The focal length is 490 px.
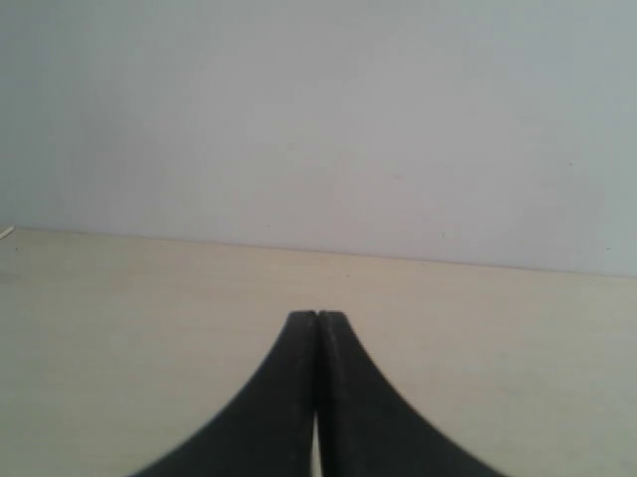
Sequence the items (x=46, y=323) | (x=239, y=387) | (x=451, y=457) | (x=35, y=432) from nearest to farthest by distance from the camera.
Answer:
(x=451, y=457)
(x=35, y=432)
(x=239, y=387)
(x=46, y=323)

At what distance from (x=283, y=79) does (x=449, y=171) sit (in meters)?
0.253

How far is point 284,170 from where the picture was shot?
65.7 centimetres

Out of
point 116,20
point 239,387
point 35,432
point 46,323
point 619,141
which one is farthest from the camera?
point 619,141

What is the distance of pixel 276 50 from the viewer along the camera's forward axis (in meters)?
0.596

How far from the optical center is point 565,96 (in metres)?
0.627

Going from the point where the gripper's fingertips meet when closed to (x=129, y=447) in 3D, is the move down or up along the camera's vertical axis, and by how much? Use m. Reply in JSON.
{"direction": "down", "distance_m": 0.136}

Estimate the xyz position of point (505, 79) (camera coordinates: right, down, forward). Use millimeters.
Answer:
(235, -172, 616)

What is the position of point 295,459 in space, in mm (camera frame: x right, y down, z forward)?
(-3, 30, 61)

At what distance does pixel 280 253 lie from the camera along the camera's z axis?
2.255 ft

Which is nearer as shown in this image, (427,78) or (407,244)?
(427,78)

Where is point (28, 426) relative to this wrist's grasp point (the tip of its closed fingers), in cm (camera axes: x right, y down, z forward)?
(-21.6, 12.5, 24.8)

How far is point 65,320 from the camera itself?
49.5 cm

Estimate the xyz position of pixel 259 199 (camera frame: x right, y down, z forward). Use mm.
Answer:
(-79, -24, 673)

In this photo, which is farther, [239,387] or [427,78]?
[427,78]

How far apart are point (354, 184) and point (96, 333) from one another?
36.2 centimetres

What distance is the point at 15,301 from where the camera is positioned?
1.701ft

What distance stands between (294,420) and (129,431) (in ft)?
1.171

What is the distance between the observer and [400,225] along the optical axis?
2.274ft

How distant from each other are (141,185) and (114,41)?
0.598 ft

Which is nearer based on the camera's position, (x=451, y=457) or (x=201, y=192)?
(x=451, y=457)

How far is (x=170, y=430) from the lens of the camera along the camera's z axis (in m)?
0.377

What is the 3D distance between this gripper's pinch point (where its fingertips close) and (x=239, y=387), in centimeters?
33.8

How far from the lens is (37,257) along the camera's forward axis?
2.002ft

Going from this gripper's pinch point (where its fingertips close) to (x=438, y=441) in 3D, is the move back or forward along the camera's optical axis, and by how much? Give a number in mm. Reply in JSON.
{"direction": "back", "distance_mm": 52}

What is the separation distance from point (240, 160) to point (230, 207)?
6.9 cm

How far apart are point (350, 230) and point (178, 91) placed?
0.960 feet
